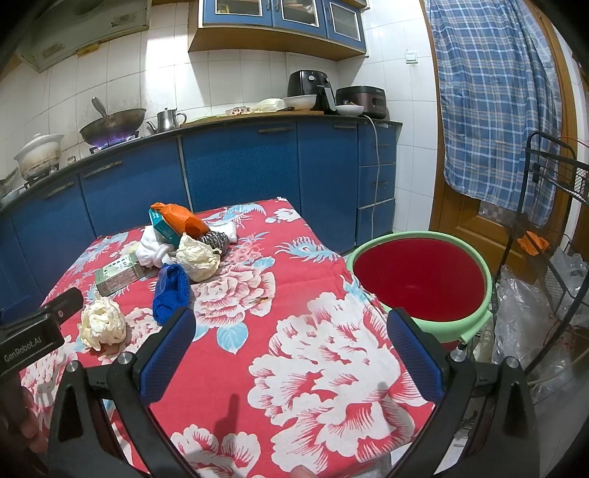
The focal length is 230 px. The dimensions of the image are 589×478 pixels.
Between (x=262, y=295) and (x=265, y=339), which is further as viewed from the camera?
(x=262, y=295)

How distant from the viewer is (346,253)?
1336 millimetres

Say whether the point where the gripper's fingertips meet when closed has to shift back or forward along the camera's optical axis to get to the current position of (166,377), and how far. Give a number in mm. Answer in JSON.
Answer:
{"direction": "back", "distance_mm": 60}

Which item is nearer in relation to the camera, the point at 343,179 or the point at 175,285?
the point at 175,285

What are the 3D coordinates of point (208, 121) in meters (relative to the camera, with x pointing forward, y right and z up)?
(0.650, -0.288, 0.416)

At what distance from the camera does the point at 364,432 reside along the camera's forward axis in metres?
0.107

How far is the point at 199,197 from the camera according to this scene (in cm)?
74.7

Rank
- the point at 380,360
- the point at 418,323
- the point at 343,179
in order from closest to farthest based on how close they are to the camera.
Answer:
the point at 380,360 < the point at 418,323 < the point at 343,179

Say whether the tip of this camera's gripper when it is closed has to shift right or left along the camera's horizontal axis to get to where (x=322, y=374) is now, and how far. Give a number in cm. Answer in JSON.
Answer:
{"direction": "right", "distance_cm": 2.2}

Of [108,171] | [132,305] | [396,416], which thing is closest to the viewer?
[396,416]

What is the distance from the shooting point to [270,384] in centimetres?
15.0

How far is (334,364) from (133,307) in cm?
25.3

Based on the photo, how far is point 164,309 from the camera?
21.0 cm

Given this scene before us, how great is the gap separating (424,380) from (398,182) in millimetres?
1523

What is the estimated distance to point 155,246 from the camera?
0.922ft

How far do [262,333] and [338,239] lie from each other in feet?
3.560

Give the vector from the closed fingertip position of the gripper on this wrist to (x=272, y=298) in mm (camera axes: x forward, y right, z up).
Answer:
(113, -24, -23)

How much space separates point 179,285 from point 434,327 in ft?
0.954

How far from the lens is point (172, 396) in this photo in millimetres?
135

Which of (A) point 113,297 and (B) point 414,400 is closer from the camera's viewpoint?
(B) point 414,400

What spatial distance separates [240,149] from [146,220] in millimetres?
426

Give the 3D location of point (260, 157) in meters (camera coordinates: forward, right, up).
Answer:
(0.819, -0.127, 0.331)

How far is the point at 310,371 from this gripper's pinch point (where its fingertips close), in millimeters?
72

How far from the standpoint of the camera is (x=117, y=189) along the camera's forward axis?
56.4 centimetres

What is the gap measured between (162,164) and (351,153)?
0.868 metres

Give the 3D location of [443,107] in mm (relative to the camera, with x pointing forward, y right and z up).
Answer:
(850, 805, 735)

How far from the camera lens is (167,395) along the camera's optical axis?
13.5 cm
